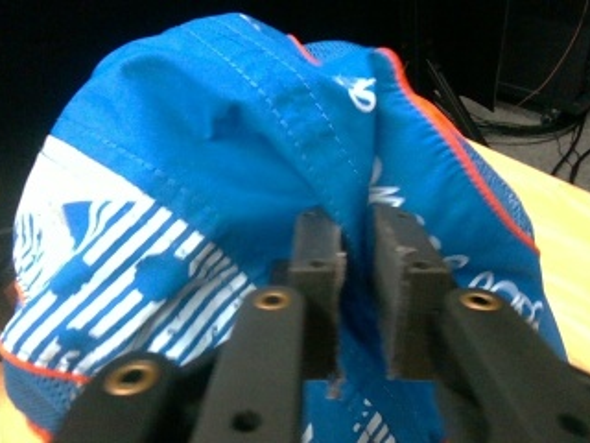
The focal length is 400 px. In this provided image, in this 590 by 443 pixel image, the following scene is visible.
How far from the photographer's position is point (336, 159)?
10.3 cm

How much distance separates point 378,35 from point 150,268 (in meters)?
1.521

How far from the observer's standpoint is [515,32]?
129.5 centimetres

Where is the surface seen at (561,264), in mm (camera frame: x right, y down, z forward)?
(231, 38, 336)

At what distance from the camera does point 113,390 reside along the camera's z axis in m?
0.057

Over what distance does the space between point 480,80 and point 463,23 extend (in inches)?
8.34

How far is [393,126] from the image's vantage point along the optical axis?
117 mm

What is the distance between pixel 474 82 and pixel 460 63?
0.287ft

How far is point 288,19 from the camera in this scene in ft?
4.073

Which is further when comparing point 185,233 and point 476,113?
point 476,113

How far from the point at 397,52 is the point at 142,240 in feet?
5.118

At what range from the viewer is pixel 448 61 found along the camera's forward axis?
145.9 cm

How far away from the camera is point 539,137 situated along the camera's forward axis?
4.671ft

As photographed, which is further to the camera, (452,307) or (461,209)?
(461,209)

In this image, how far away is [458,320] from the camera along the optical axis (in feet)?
0.214

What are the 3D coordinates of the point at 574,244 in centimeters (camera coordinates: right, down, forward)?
(25.2, 2.1, 34.8)

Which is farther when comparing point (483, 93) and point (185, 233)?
point (483, 93)

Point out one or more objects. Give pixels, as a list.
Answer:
- blue cap (227, 139)
